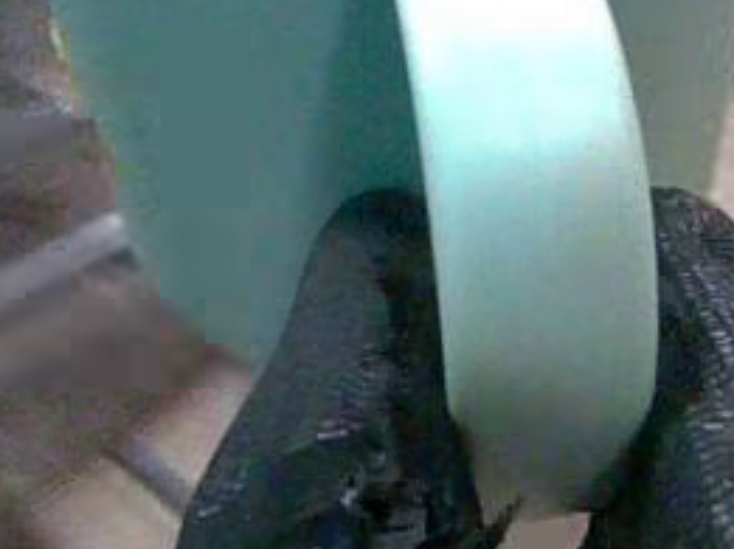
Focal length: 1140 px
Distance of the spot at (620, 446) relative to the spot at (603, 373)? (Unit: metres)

0.006 m

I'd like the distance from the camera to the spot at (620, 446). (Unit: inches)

2.6 in

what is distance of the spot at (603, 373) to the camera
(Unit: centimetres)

6.4 cm

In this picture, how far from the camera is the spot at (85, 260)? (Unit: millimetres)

778 mm

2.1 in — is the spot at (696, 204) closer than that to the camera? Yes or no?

no

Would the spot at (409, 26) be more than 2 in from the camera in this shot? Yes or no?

yes

